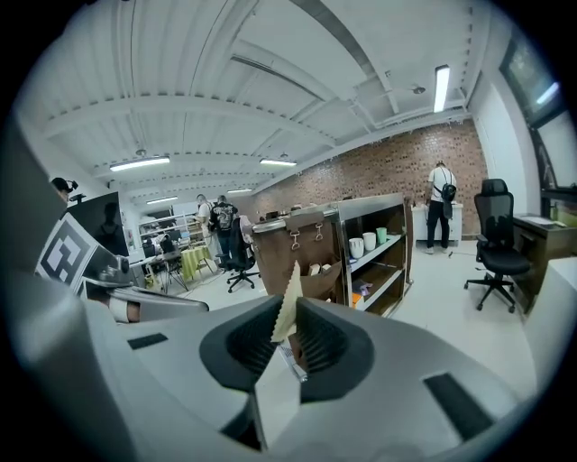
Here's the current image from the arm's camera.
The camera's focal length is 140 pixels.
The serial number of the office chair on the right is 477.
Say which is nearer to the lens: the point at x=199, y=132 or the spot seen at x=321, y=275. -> The spot seen at x=321, y=275
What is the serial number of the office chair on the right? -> 477
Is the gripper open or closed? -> The gripper looks closed, or nearly so, around a thin pale piece with a jagged edge.
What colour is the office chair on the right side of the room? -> Black
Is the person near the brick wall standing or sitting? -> Standing
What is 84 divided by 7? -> 12
